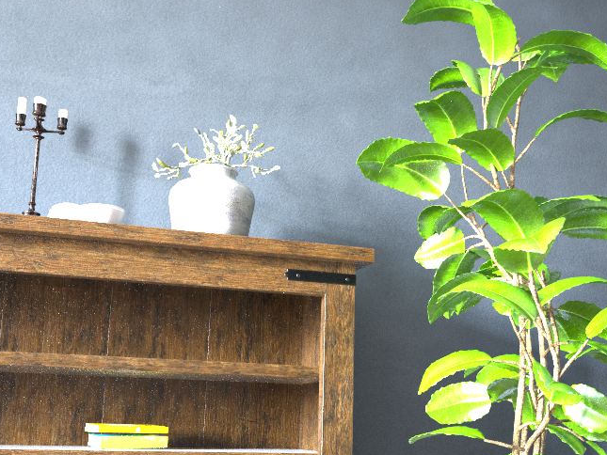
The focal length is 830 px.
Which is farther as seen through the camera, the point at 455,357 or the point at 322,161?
the point at 322,161

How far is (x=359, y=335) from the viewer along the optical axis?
2.73 meters

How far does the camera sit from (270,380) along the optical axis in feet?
7.90

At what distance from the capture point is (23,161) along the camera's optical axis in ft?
8.29

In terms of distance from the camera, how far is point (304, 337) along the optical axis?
8.54 feet

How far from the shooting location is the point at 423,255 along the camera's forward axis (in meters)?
2.47

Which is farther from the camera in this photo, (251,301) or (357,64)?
(357,64)

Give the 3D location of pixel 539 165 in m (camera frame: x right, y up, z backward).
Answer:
(0.88, 0.23, -3.09)

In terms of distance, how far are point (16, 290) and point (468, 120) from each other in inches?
54.9

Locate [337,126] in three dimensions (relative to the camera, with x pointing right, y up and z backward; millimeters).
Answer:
(117, 346, -2872)

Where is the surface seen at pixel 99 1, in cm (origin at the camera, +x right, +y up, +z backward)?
(-65, 72, -271)

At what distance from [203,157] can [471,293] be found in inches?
39.8

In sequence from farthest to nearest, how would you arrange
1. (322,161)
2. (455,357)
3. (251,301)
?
(322,161) → (251,301) → (455,357)

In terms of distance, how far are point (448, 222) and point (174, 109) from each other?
0.97 metres

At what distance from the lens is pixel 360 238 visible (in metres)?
2.81

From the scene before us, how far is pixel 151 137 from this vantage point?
8.74ft

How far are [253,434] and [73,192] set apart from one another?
92 cm

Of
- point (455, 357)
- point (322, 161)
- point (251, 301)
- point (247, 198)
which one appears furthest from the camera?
point (322, 161)

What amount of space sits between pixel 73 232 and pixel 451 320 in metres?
1.36

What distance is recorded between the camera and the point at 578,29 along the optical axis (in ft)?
10.8

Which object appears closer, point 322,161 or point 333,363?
point 333,363

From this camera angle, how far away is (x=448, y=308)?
2164 mm

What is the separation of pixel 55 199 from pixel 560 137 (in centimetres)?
184
